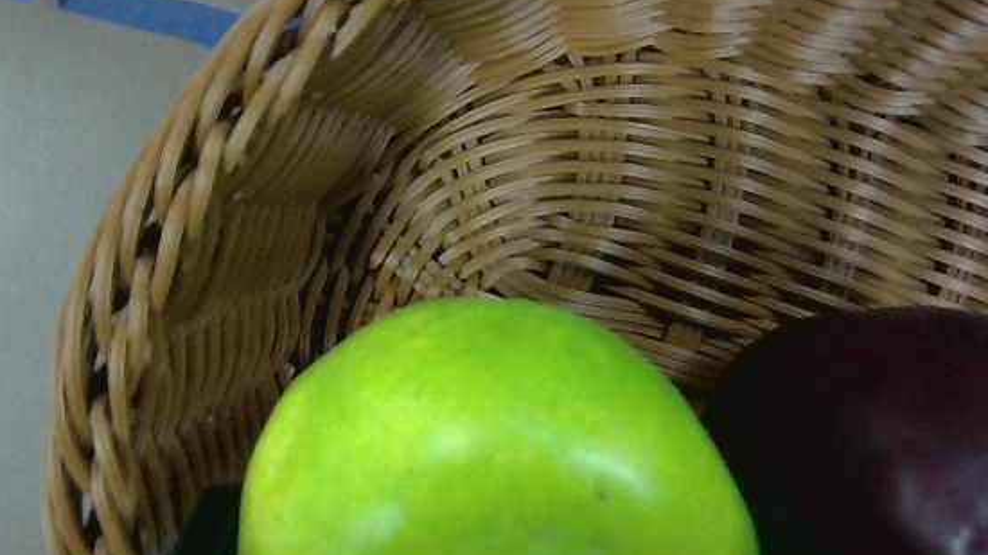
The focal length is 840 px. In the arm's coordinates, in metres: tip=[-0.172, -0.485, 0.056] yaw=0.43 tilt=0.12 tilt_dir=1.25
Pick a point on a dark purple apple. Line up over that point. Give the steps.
Dark purple apple: at (863, 439)
Going straight down, the gripper lands at: (478, 505)
Gap right in the image ≈ 0.070 m
Gap up in the image ≈ 0.013 m
Image right, in the arm's axes = (cos(yaw), sin(yaw)) = (cos(0.43), sin(0.43)) = (0.909, 0.417)
Image up, in the arm's axes = (-sin(yaw), cos(yaw)) = (-0.417, 0.909)
Move = gap right · image right + gap up · image up = 0.070 · (0.909, 0.417) + 0.013 · (-0.417, 0.909) = (0.058, 0.041) m
New position = tip + move = (-0.172, -0.485) + (0.058, 0.041) = (-0.114, -0.444) m
Length of the move = √(0.058² + 0.041²) = 0.071 m
Already lined up (within 0.02 m)? 0.071 ≥ 0.02, so no
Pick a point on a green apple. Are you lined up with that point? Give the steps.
Green apple: at (496, 475)
Going straight down, the gripper lands at: (478, 505)
Gap right in the image ≈ -0.004 m
Gap up in the image ≈ 0.022 m
Image right, in the arm's axes = (cos(yaw), sin(yaw)) = (cos(0.43), sin(0.43)) = (0.909, 0.417)
Image up, in the arm's axes = (-sin(yaw), cos(yaw)) = (-0.417, 0.909)
Move = gap right · image right + gap up · image up = -0.004 · (0.909, 0.417) + 0.022 · (-0.417, 0.909) = (-0.013, 0.018) m
New position = tip + move = (-0.172, -0.485) + (-0.013, 0.018) = (-0.185, -0.467) m
Length of the move = √((-0.013)² + 0.018²) = 0.022 m
Lined up (within 0.02 m)? 0.022 ≥ 0.02, so no
